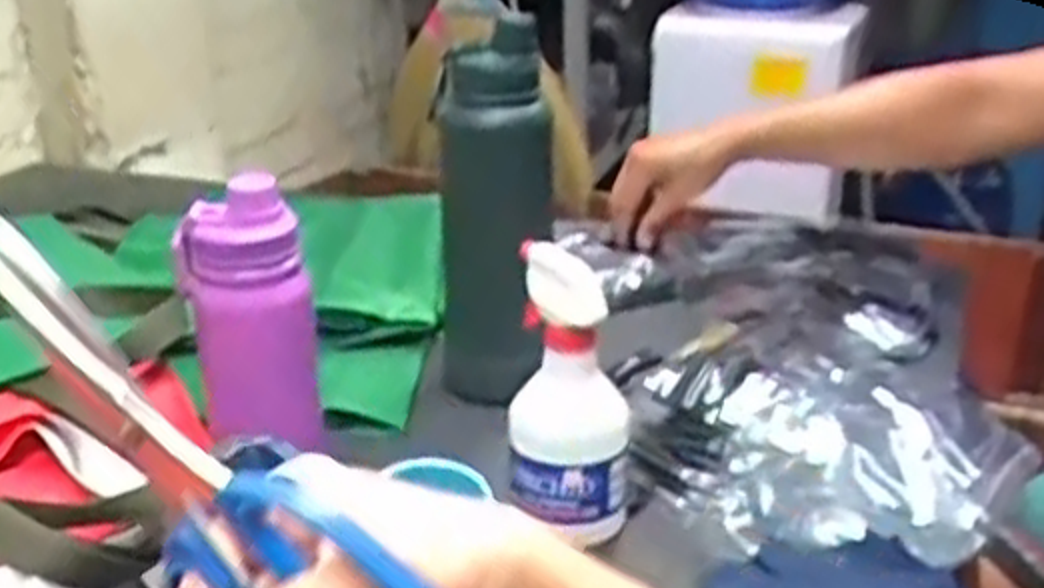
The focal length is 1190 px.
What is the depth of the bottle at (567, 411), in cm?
77.0
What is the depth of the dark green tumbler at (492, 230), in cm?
92.2
